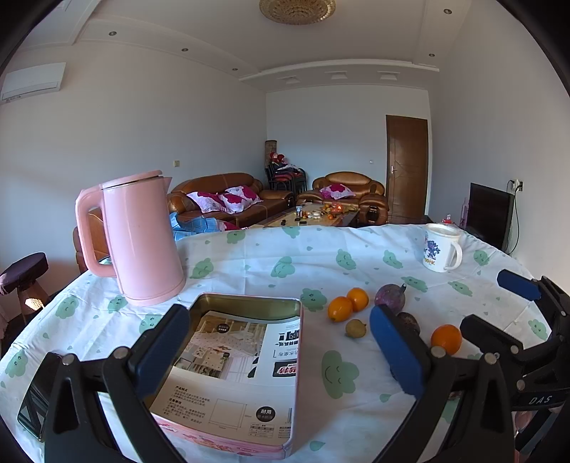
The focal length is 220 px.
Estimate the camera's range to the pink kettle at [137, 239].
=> The camera is 31 centimeters from the pink kettle at [137, 239].
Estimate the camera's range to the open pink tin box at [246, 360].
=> The camera is 24 centimeters from the open pink tin box at [246, 360].
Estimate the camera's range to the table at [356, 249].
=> The camera is 50 centimeters from the table at [356, 249].
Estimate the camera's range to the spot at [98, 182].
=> The camera is 166 centimeters from the spot at [98, 182].
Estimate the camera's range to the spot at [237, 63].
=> The camera is 270 centimeters from the spot at [237, 63].
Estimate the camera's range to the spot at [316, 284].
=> The camera is 40 centimeters from the spot at [316, 284].
